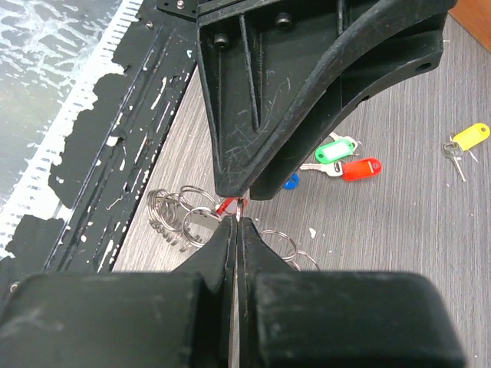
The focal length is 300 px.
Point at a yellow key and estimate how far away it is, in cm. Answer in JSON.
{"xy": [474, 134], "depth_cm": 37.9}
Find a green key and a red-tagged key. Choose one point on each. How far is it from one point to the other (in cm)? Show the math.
Green key: pixel (327, 153), depth ≈ 36.1 cm
Red-tagged key: pixel (367, 168), depth ≈ 35.3 cm
Offset across the image ≈ 4.8 cm
Depth offset = 36.1 - 35.3 = 0.8 cm
Straight-line distance = sqrt(offset across the image^2 + depth offset^2) = sqrt(4.8^2 + 0.8^2) = 4.9 cm
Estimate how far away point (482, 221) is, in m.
0.353
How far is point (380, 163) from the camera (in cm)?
35.7
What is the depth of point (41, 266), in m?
0.297
